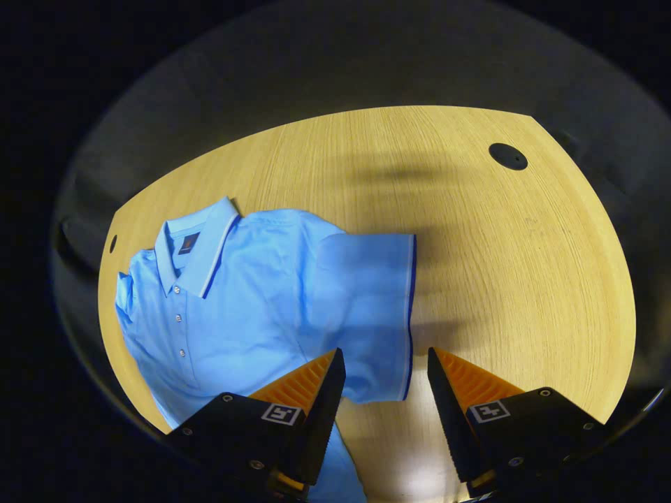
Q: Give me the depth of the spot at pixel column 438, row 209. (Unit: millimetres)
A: The spot at pixel column 438, row 209 has a depth from the camera of 177mm.
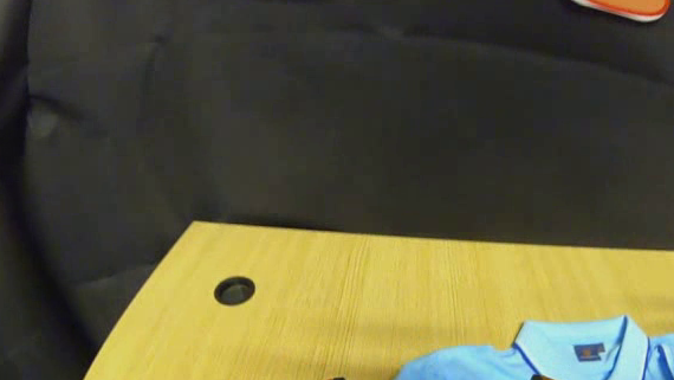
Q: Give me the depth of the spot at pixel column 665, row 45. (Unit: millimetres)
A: The spot at pixel column 665, row 45 has a depth from the camera of 255mm.
